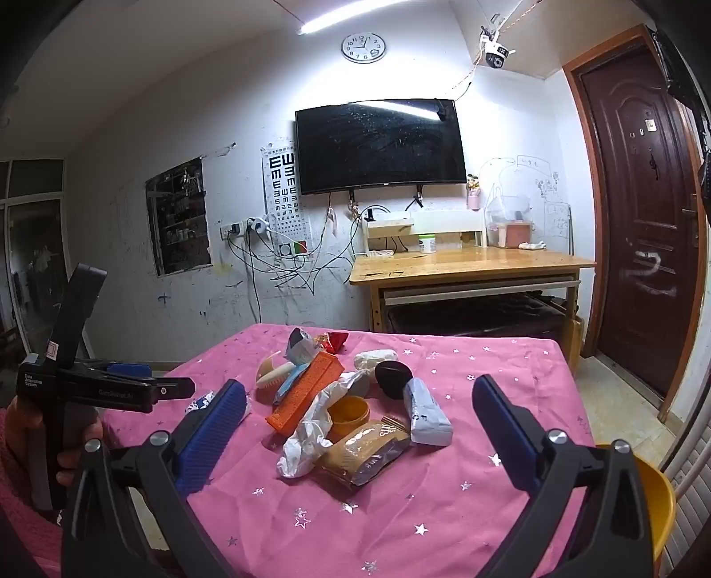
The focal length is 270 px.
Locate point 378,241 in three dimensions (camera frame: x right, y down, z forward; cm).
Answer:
(12.7, -35.9, 160.6)

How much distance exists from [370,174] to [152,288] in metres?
1.895

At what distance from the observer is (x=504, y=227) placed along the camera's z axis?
56.30 inches

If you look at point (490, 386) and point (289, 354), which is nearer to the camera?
point (490, 386)

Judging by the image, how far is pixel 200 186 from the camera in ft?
5.087

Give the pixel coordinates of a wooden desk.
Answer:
(466, 262)

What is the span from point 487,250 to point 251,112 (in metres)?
1.741

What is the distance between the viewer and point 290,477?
0.613 feet

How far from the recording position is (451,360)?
35.0 centimetres

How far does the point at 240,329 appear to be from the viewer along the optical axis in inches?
71.49

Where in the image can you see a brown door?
[644,213]

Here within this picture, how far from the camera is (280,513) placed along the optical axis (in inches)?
6.08

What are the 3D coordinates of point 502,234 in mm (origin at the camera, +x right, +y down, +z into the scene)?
(881, -404, 1453)

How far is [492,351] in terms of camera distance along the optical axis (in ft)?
1.139

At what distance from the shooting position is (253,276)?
1.710 meters

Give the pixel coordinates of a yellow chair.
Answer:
[653, 498]

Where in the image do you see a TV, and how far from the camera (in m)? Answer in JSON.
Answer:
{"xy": [380, 146], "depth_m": 1.418}

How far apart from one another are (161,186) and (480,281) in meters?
2.204

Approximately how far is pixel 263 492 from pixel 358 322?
1.589 metres

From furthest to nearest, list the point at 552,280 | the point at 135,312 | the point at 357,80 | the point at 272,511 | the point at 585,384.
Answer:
the point at 135,312, the point at 357,80, the point at 585,384, the point at 552,280, the point at 272,511

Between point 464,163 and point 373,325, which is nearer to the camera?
point 373,325
